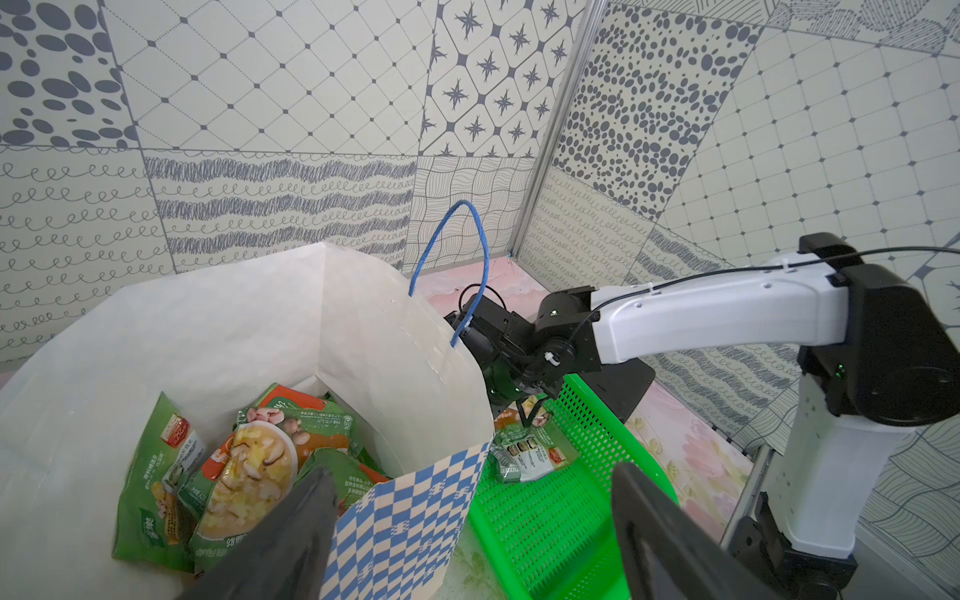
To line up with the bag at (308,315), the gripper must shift left.
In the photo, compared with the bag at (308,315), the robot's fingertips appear lower.
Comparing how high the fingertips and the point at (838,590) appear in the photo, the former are higher.
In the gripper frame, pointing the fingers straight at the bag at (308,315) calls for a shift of 19.1 cm to the left and 11.0 cm down.
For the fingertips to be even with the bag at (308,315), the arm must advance 27.3 cm.
